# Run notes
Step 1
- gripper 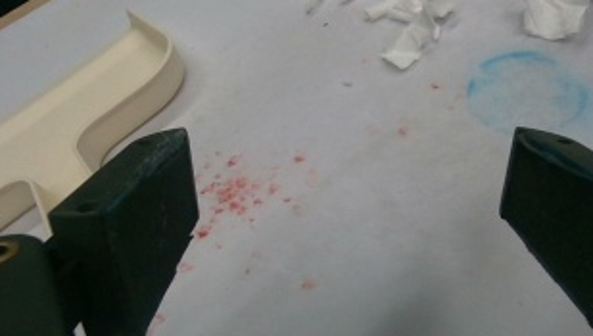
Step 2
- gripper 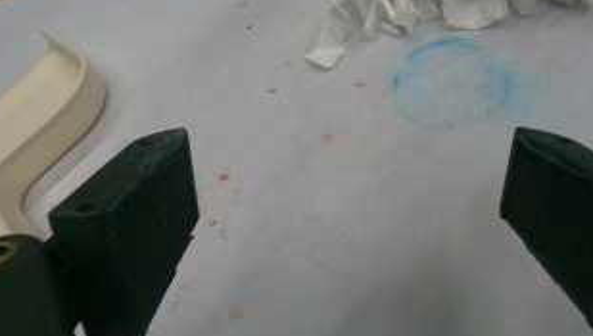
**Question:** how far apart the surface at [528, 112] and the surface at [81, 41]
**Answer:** 0.273 m

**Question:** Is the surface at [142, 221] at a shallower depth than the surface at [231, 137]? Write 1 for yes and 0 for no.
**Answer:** 1

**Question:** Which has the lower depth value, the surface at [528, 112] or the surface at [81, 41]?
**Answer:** The surface at [528, 112]

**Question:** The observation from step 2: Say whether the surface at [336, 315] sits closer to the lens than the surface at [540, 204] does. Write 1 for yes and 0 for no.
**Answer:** 0

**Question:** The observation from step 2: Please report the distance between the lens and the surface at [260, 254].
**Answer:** 0.149 m

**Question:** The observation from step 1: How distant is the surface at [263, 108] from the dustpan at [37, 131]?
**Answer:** 0.146 m

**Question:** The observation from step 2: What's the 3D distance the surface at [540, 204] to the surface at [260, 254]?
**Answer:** 0.095 m

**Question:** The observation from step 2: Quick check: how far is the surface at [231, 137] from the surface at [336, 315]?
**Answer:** 0.094 m

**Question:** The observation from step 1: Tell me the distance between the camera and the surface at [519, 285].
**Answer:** 0.123 m

